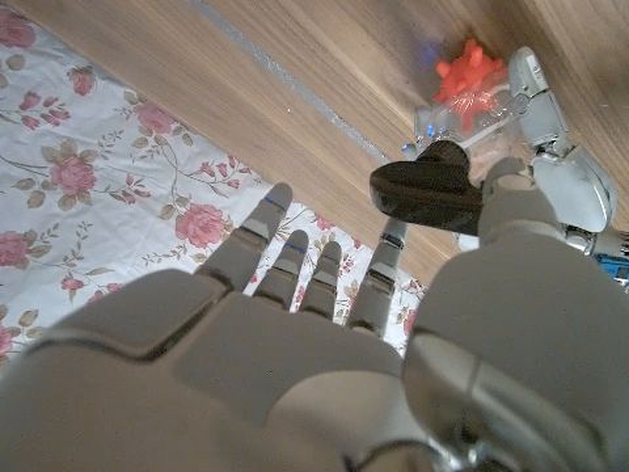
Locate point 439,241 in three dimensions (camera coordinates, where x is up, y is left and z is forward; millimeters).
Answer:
(-12, -265, 590)

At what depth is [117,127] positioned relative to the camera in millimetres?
538

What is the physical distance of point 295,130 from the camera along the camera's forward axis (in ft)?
1.529

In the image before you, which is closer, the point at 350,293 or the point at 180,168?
the point at 180,168

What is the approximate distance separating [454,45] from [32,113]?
1.962 feet

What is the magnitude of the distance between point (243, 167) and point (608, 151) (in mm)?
572

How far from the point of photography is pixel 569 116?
0.928 ft

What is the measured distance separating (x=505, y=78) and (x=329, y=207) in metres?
0.420

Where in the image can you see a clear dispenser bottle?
[473, 129]

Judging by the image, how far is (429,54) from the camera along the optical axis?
11.52 inches

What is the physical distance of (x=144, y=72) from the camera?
0.488 m

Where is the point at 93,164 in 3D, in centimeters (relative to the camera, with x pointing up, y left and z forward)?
(10.7, 35.6, 51.5)

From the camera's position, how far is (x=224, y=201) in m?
0.596

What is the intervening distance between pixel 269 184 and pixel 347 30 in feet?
1.220

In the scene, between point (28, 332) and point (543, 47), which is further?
point (28, 332)

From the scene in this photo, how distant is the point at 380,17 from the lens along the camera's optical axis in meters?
0.283

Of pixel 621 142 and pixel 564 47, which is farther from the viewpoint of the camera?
pixel 621 142

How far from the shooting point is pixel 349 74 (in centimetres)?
34.7

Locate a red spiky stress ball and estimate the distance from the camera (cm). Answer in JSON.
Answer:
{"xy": [464, 72], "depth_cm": 26.6}
